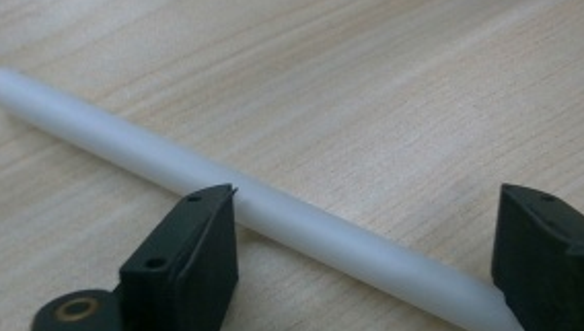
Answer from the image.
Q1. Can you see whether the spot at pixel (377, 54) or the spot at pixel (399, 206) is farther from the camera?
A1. the spot at pixel (377, 54)

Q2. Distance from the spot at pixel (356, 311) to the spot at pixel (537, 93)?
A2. 8.4 cm

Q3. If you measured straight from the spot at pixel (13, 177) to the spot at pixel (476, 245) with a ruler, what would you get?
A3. 11.9 cm

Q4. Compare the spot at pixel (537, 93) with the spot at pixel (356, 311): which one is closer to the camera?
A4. the spot at pixel (356, 311)

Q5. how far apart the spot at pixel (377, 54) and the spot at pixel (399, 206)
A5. 4.9 cm

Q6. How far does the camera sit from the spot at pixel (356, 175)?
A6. 11.8 cm

